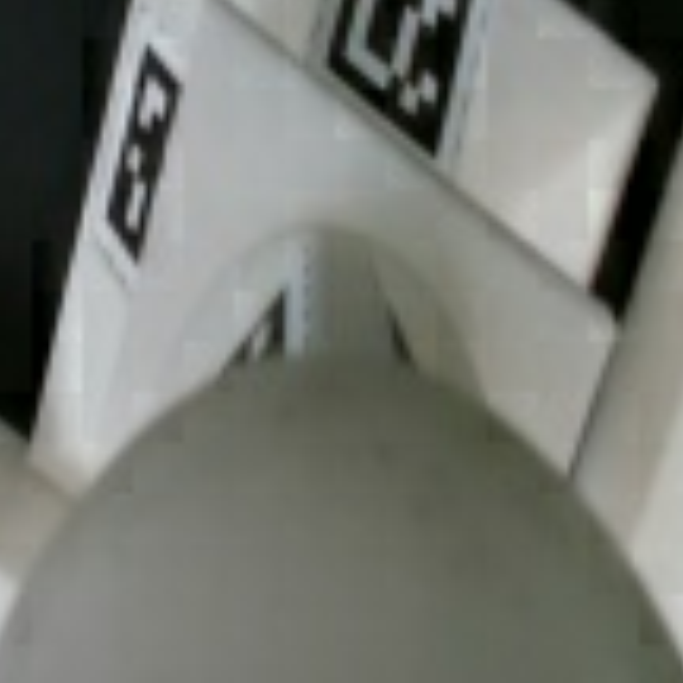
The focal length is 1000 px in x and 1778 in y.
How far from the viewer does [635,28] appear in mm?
187

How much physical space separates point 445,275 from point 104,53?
0.284 feet

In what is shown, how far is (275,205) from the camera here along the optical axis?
126 millimetres

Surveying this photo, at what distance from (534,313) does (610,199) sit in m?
0.056

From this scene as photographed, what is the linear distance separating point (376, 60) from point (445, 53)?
0.012 m

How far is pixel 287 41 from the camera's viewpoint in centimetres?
16.3

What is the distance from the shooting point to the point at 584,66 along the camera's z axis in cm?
17.6

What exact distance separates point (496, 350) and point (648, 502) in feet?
0.172

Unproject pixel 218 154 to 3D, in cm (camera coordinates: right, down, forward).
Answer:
(-1.6, -1.3, 12.5)

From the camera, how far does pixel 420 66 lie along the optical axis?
0.551 ft

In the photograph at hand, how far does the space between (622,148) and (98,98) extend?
9.6cm

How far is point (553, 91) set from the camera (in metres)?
0.174

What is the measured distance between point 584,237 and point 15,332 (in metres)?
0.110

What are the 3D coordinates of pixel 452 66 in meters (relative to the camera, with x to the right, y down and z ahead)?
(0.018, -0.026, 0.169)

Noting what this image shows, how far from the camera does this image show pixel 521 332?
13.0 centimetres

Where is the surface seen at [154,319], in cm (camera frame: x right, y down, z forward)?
(-2.4, -0.2, 12.9)

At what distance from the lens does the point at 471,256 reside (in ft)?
0.420

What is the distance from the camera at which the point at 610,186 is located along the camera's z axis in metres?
0.179
